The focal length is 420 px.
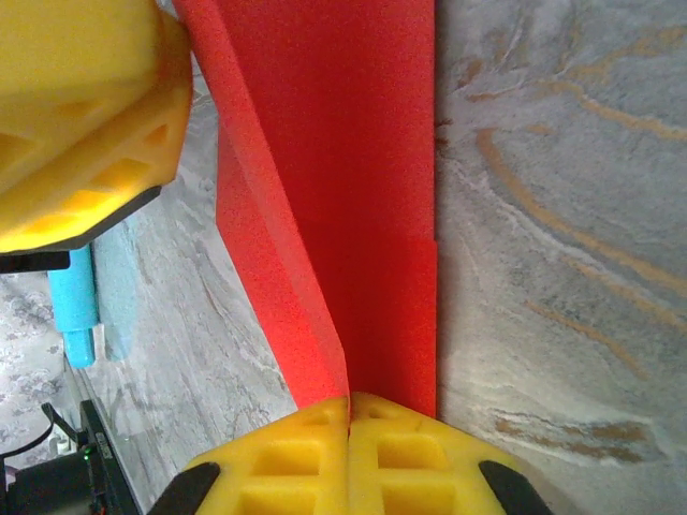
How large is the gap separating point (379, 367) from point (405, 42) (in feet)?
0.206

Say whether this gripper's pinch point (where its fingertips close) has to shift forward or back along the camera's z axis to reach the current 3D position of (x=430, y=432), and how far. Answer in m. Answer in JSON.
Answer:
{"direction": "back", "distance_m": 0.021}

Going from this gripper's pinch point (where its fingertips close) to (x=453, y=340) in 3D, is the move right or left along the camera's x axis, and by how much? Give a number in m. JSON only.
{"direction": "right", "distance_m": 0.019}

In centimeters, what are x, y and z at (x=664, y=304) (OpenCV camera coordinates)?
(4.1, 0.6, 5.3)

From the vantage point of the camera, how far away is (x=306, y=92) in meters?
0.081

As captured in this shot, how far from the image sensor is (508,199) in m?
0.068

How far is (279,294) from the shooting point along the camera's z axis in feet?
0.396

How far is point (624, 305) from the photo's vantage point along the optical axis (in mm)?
56

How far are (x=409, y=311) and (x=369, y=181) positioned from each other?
0.027 metres

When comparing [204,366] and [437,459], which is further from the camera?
[204,366]

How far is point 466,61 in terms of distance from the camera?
7.2 cm

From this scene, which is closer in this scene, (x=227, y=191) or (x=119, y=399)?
(x=227, y=191)

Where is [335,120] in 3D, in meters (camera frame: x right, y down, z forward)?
(-0.002, -0.027, 0.082)

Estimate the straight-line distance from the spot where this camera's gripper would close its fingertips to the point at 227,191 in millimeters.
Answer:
83

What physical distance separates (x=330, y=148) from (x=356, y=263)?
0.024m

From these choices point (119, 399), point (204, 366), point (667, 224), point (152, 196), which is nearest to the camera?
point (667, 224)

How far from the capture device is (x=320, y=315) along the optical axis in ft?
0.315

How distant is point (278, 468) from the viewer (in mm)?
73

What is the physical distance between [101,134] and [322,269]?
48mm

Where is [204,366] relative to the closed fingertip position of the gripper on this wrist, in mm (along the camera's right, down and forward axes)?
(-61, 11, 86)

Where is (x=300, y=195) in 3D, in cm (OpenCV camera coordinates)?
(-0.9, -1.3, 8.7)

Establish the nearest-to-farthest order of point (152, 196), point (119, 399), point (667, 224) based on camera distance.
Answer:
point (667, 224), point (152, 196), point (119, 399)

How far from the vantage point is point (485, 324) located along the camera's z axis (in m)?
0.073

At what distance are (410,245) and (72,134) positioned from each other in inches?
2.41

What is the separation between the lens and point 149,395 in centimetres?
25.6

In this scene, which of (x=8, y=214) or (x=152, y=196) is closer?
(x=8, y=214)

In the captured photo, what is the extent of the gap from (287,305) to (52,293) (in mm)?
334
